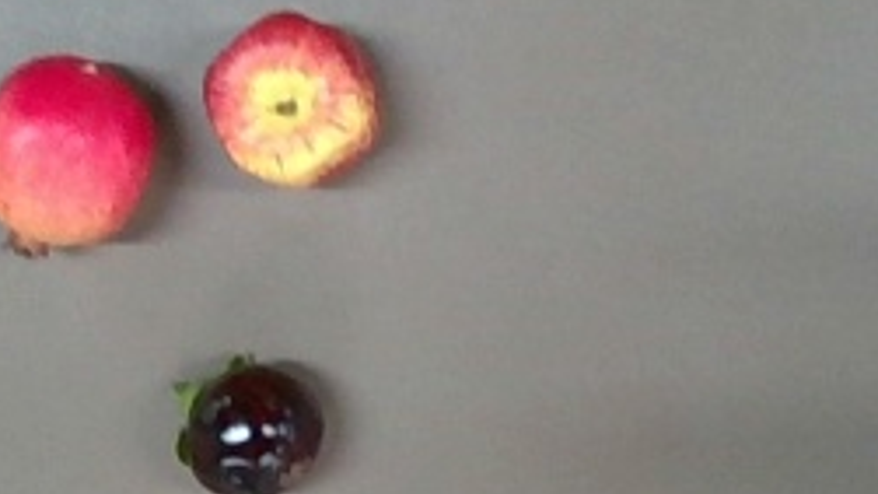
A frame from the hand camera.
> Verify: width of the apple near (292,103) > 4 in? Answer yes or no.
No.
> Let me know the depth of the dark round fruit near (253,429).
~57.6 cm.
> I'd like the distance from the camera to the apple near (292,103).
~53.8 cm.
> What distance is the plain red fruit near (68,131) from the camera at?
~54.5 cm.
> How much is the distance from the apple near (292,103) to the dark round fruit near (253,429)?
~13.9 cm.
